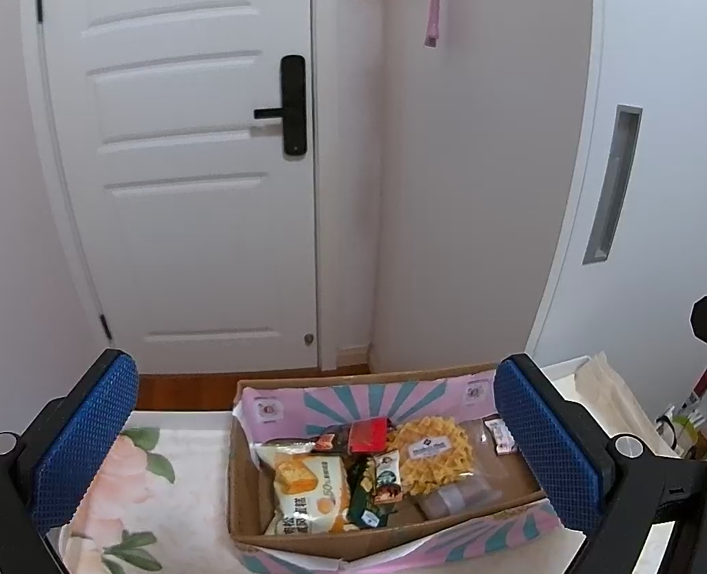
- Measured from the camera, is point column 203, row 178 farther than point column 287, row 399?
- Yep.
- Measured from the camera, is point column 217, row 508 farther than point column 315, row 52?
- Nope.
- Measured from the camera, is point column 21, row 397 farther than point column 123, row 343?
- Nope.
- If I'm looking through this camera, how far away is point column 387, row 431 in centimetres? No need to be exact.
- 43 centimetres.
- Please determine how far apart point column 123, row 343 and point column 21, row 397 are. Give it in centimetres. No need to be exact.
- 55 centimetres.
